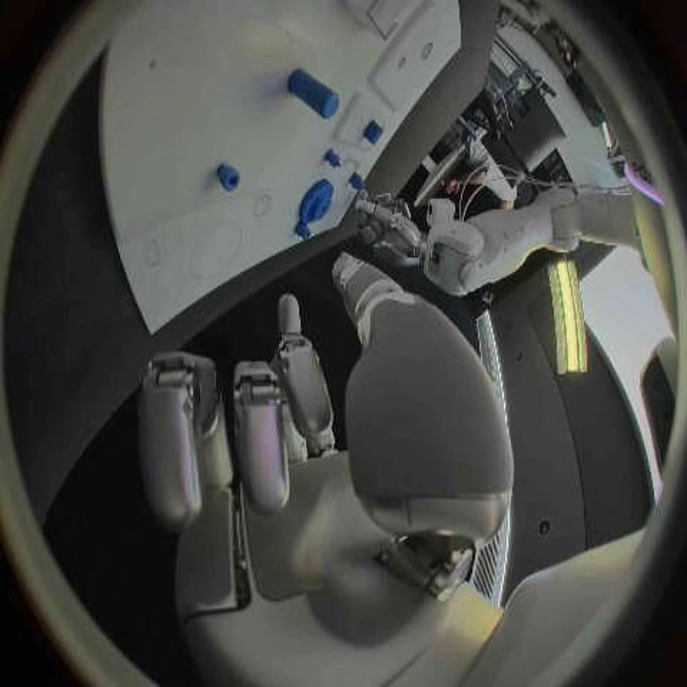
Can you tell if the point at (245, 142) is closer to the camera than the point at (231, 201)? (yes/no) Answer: Yes
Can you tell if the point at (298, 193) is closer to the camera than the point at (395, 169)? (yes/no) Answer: Yes
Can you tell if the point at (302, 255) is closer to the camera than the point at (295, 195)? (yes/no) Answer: No
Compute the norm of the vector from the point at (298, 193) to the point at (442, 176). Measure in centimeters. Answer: About 163.6 cm
